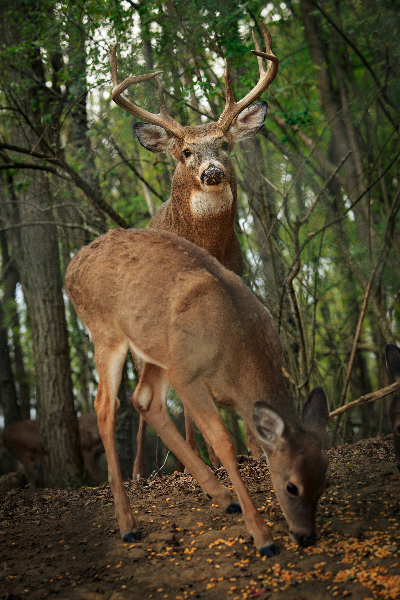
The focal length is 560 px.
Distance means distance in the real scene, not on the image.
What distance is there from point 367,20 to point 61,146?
6.32 metres

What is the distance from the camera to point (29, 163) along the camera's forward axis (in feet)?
29.2

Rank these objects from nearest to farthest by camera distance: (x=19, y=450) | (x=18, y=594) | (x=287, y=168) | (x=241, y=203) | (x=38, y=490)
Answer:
(x=18, y=594)
(x=38, y=490)
(x=287, y=168)
(x=19, y=450)
(x=241, y=203)

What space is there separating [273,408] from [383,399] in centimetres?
891

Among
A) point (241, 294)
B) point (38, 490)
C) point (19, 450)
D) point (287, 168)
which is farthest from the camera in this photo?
point (19, 450)

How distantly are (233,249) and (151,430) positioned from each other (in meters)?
6.74

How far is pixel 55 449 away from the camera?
1015 centimetres

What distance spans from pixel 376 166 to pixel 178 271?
8.79 metres

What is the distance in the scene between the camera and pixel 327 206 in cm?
973

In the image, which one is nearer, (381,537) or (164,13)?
(381,537)

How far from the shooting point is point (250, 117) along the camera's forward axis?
7.41m

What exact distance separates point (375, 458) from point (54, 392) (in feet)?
20.6

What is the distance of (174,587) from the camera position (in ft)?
13.0

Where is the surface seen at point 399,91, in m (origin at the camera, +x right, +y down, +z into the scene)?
(4.00, -4.18, 11.15)

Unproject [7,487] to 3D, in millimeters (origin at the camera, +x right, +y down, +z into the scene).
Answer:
(-2662, 2596, 7691)

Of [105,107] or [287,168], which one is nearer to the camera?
[287,168]

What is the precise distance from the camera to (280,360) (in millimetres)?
4949

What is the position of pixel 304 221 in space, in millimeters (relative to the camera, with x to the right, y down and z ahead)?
(1285, -973, 6863)

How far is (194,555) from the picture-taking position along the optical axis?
436cm

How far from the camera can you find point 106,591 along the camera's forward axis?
394cm

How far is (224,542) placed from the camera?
4457 mm

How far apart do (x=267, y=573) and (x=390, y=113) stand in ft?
36.7

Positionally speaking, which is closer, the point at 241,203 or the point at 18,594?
the point at 18,594
